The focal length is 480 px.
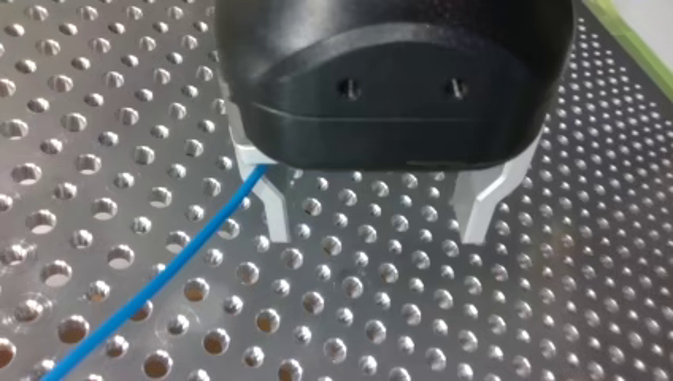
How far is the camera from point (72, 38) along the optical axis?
20.9cm

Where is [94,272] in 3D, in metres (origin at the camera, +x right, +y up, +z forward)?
(-0.084, -0.023, 0.165)

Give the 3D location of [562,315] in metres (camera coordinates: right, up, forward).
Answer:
(0.111, -0.055, 0.243)

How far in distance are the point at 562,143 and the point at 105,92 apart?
0.908ft

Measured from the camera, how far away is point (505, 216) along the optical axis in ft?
0.865

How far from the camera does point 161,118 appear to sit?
0.679ft

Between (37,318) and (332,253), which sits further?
(332,253)

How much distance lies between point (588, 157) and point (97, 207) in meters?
0.298

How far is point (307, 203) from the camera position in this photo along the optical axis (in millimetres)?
218

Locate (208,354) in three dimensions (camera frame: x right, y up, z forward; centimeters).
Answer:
(-4.6, -5.1, 16.6)

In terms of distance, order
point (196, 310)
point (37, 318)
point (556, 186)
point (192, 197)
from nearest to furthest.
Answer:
point (37, 318) < point (196, 310) < point (192, 197) < point (556, 186)

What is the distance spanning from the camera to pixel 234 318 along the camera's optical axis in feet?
0.578

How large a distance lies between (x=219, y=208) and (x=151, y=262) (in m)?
0.035

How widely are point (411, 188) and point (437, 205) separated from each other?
0.016m

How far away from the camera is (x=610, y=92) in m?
0.391

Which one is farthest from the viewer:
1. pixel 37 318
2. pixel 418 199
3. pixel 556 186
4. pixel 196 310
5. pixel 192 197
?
pixel 556 186

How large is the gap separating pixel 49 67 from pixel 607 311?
290mm

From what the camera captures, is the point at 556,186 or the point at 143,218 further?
the point at 556,186

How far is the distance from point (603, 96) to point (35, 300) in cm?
39.9

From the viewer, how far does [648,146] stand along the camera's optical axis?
371 mm

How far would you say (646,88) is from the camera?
424mm

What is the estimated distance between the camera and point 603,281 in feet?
0.883

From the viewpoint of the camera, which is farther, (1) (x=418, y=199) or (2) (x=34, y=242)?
(1) (x=418, y=199)
